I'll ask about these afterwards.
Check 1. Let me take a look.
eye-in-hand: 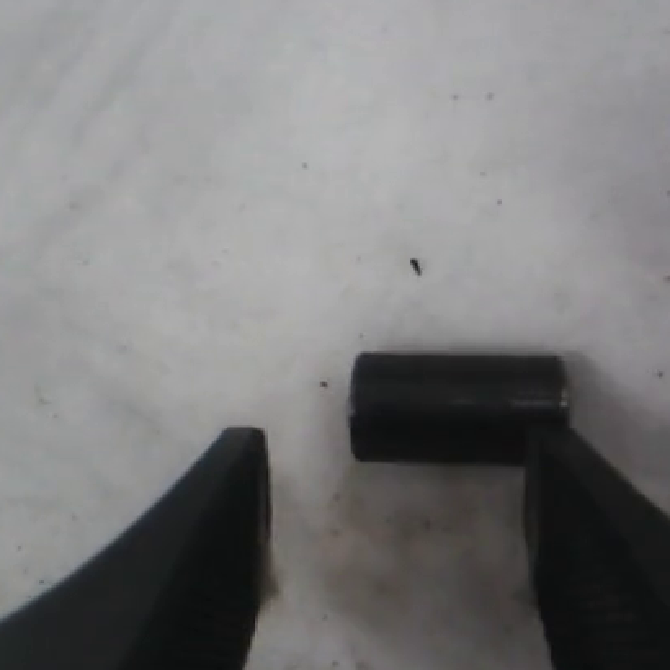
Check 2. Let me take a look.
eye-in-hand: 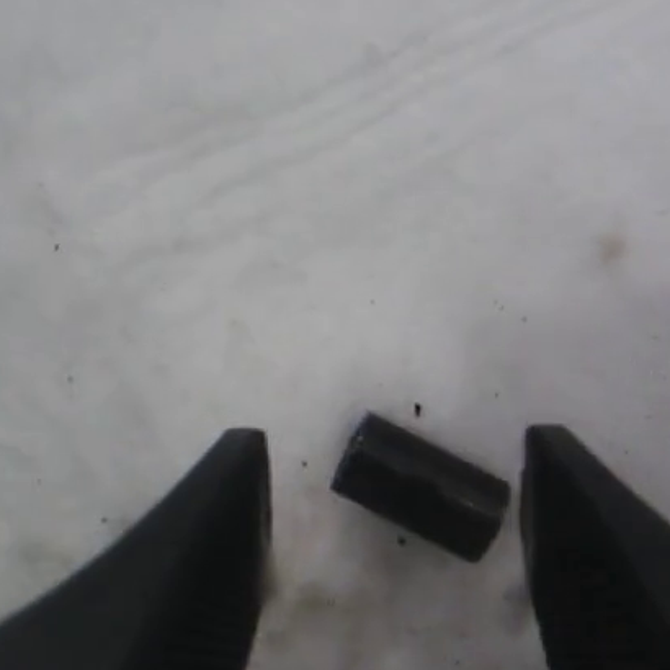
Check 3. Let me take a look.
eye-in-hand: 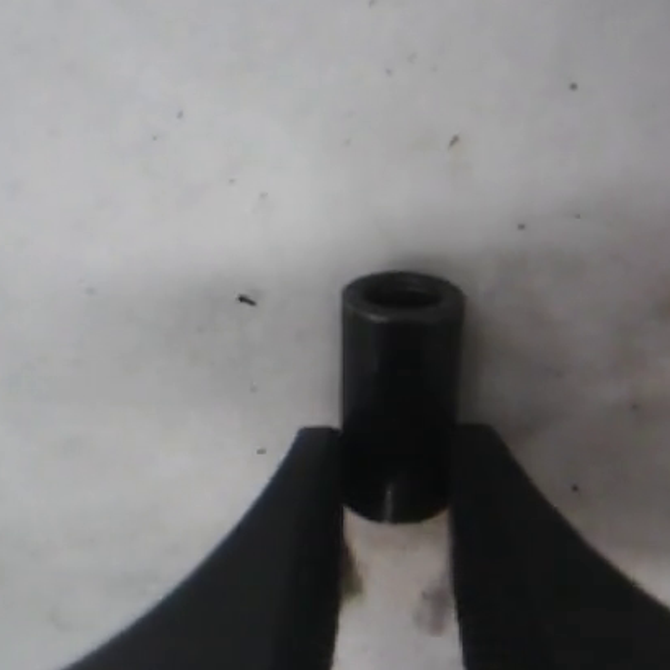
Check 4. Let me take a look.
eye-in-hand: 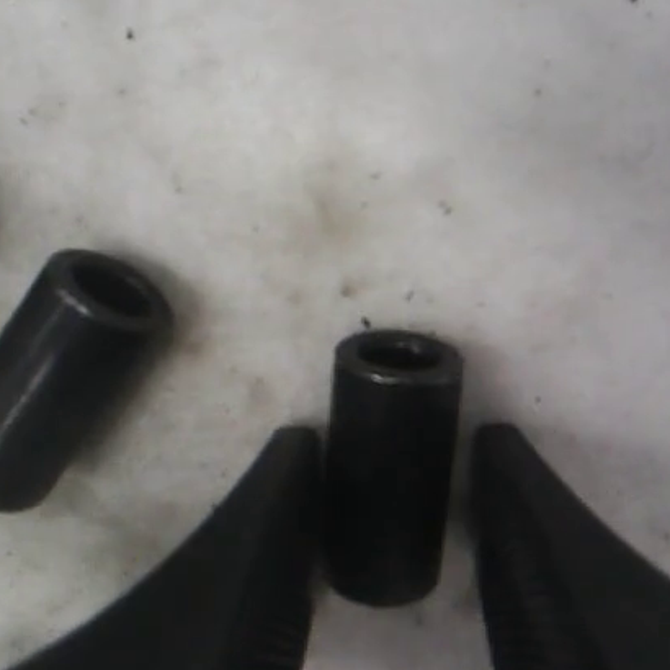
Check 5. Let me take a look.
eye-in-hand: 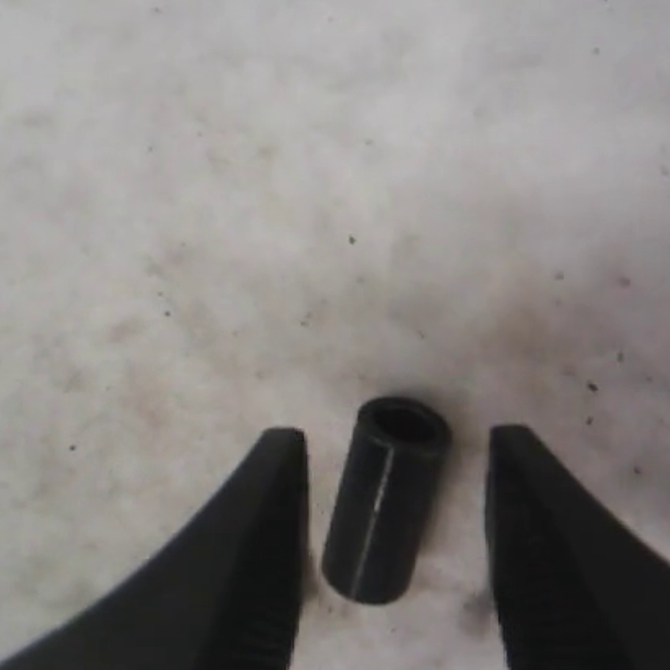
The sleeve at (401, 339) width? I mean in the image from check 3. 1.7 centimeters
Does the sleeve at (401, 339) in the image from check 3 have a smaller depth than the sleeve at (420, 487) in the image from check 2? Yes
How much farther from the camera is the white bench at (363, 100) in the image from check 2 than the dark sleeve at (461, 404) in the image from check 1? 5.4 centimeters
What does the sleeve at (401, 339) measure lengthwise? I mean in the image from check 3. 3.6 centimeters
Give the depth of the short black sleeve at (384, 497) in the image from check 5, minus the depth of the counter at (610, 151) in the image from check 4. 3.4 centimeters
